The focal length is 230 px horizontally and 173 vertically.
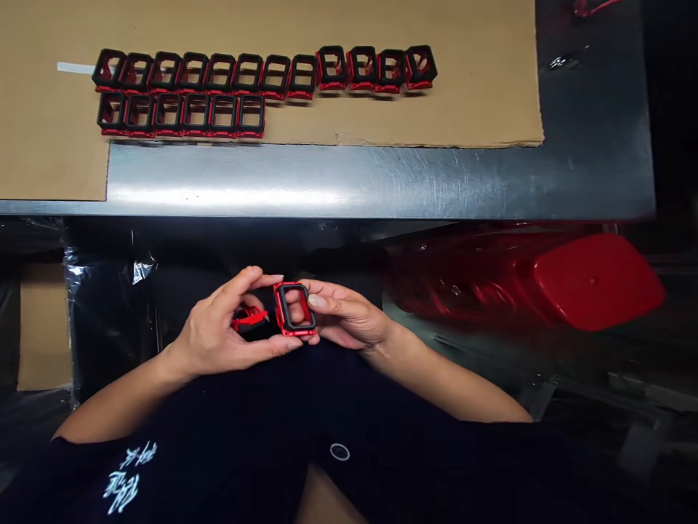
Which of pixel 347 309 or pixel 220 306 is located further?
pixel 347 309

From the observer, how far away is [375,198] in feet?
1.043

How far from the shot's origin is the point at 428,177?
34.7cm

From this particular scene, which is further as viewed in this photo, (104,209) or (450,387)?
(450,387)

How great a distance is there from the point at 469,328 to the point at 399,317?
0.346m

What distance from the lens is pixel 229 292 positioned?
170 millimetres

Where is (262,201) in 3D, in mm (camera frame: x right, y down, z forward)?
(-98, -97, 260)

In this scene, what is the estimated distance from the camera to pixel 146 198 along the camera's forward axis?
0.203m

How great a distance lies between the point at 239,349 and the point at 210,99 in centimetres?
34.7

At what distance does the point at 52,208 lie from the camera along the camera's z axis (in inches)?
6.19

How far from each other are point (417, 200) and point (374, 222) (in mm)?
753

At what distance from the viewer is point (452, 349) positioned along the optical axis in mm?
1466

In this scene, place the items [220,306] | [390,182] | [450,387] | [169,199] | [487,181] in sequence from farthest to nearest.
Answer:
[487,181] → [390,182] → [450,387] → [169,199] → [220,306]

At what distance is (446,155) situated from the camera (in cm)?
35.8

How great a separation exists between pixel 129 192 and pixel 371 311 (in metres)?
0.319

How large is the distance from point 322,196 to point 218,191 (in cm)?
12.8

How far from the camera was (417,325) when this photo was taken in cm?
136.7

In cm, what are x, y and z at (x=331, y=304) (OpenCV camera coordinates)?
(-1.5, 5.0, 21.2)

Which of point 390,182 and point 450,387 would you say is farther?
point 390,182

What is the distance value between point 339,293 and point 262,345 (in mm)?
110

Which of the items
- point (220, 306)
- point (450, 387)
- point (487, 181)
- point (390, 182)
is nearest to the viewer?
point (220, 306)

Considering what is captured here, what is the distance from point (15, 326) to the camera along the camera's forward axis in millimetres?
341

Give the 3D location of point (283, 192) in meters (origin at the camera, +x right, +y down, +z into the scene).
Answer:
(-0.075, -0.112, 0.271)
